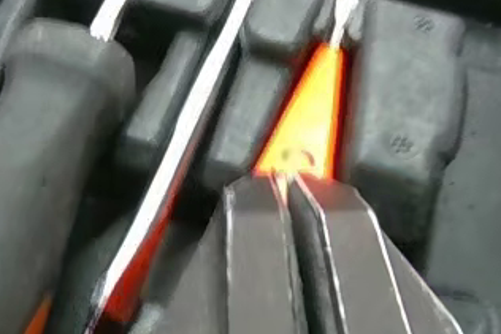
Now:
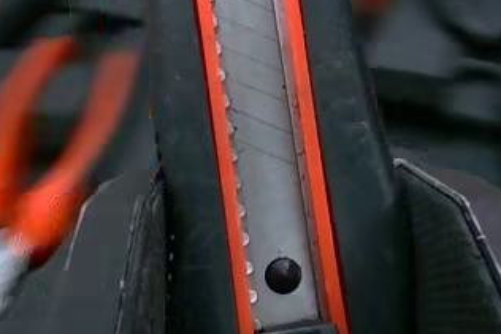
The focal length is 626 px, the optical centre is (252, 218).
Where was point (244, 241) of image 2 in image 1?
moved
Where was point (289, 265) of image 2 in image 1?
moved
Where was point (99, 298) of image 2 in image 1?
on the gripper
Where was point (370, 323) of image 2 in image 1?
moved
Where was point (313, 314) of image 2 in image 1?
moved
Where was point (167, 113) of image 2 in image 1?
moved
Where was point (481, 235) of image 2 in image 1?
on the gripper
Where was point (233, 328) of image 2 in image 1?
moved
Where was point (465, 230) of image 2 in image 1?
on the gripper
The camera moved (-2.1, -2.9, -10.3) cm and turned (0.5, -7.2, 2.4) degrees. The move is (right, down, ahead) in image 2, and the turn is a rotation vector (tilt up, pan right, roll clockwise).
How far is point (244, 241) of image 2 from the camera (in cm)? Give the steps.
In image 1: it moved, so can't triangulate
Depth ≈ 8.5 cm
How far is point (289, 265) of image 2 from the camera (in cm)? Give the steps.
In image 1: it moved, so can't triangulate
Depth ≈ 8.4 cm
